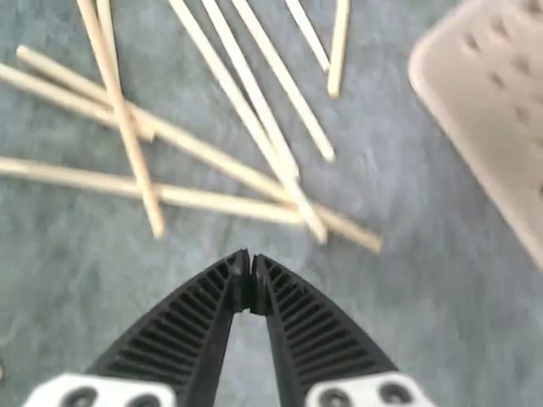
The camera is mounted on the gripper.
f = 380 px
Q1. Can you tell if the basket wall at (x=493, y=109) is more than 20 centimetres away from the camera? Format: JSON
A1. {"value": false}

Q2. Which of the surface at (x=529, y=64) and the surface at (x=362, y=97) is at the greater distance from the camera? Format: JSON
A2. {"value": "surface at (x=362, y=97)"}

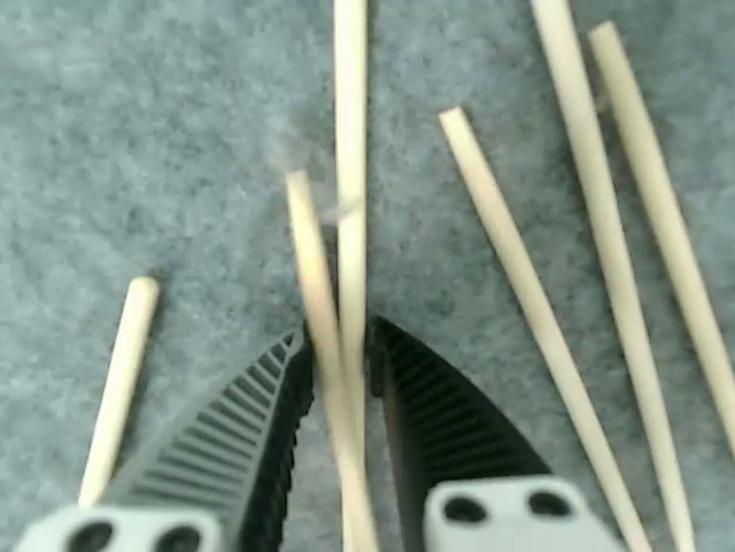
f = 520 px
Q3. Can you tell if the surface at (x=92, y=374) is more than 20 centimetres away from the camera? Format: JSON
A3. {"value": false}

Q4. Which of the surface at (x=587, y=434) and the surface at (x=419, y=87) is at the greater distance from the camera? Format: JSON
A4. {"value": "surface at (x=587, y=434)"}

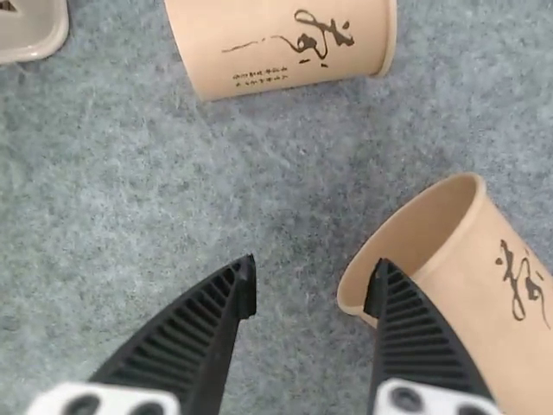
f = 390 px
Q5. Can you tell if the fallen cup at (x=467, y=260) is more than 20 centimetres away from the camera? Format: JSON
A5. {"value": false}

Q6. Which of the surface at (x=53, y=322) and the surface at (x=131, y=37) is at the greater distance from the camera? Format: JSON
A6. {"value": "surface at (x=131, y=37)"}

